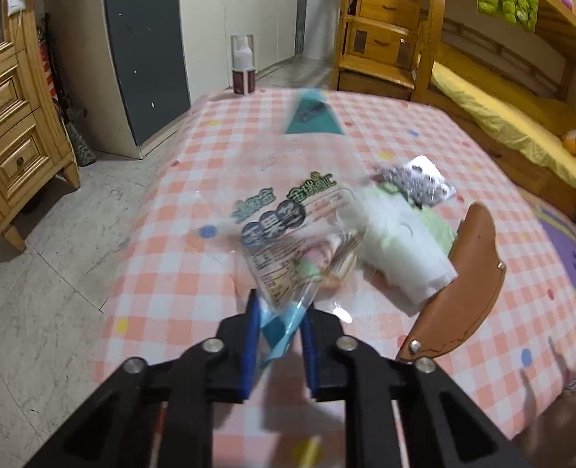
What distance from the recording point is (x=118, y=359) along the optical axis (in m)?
0.109

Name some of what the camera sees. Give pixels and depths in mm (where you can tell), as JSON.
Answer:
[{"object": "pink checked tablecloth", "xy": [179, 262], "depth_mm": 152}, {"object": "clear printed plastic wrapper", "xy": [296, 241]}]

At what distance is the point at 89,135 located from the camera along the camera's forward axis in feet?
2.945

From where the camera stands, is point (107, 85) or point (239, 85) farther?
point (107, 85)

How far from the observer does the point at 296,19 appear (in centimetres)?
175.0

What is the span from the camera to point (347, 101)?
0.346m

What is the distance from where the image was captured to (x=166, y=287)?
0.460 feet

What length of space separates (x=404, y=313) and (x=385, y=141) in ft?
0.682

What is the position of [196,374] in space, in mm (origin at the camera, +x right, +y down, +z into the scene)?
(-25, 40, 62)

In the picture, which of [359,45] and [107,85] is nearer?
[107,85]

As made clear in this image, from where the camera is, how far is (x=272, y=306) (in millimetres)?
106

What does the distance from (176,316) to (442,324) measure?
0.501 feet

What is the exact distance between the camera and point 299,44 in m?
2.045

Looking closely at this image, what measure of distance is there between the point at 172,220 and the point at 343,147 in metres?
0.179

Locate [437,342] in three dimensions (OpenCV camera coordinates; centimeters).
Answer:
(8.6, 6.1, 11.9)

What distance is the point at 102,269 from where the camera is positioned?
1.983ft

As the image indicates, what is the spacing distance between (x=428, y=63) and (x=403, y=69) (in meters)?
0.390

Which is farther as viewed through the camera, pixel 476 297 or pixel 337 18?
pixel 337 18
